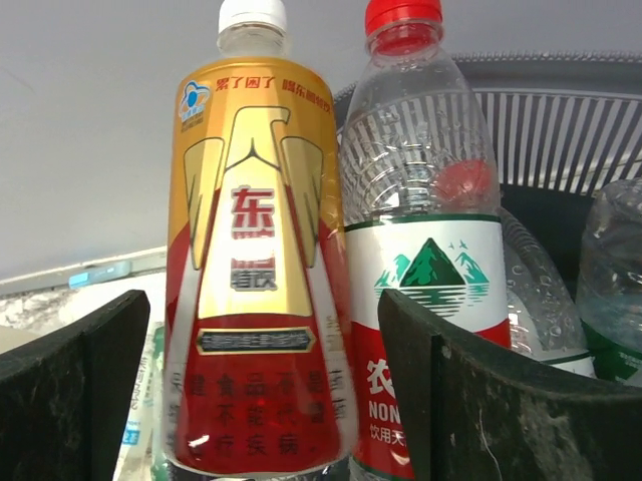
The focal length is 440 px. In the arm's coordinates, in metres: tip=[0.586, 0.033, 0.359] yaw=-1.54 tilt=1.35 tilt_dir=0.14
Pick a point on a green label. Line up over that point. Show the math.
Green label: at (619, 360)
Where the gripper would land: (261, 297)
Offset right in the image ≈ 0.117 m
Offset up in the image ≈ -0.015 m
Image right, in the arm's axes = (cos(yaw), sin(yaw)) = (cos(-1.54), sin(-1.54)) = (0.031, -1.000)
Image up, in the arm's axes = (-sin(yaw), cos(yaw)) = (1.000, 0.031)
Move = offset right * image right + offset up * image up = 0.117 * (0.031, -1.000) + (-0.015) * (1.000, 0.031) = (-0.011, -0.117) m
Goal = tip + move = (0.586, 0.033) + (-0.011, -0.117) = (0.575, -0.084) m
Length of the move = sqrt((-0.011)^2 + (-0.117)^2) = 0.118 m
Lined up to begin with (within 0.02 m)? 0.118 >= 0.02, so no
